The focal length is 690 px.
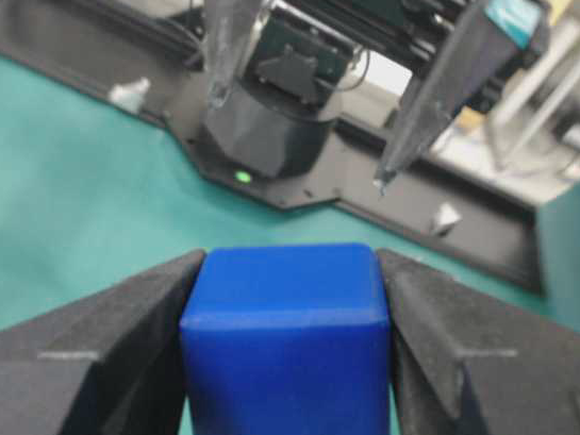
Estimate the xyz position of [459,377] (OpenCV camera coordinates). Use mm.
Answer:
(23, 21, 92)

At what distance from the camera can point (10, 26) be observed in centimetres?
66.9

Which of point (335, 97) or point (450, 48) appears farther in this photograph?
point (335, 97)

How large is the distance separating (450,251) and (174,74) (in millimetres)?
336

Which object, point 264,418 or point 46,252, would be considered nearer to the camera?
point 264,418

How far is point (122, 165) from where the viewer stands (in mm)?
613

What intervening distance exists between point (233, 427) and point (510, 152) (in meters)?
1.416

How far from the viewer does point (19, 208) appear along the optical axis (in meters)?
0.540

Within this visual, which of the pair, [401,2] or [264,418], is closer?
[264,418]

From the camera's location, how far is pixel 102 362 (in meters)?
0.093

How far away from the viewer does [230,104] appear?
0.631 m

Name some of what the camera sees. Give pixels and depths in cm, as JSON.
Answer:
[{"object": "block", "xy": [284, 369], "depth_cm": 12.4}]

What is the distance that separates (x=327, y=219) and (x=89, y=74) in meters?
0.267

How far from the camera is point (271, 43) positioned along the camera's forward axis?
24.01 inches

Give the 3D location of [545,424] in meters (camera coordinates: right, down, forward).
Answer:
(0.029, 0.024, 0.078)

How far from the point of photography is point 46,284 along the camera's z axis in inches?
19.92

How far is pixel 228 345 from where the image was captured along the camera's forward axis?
12.3 cm
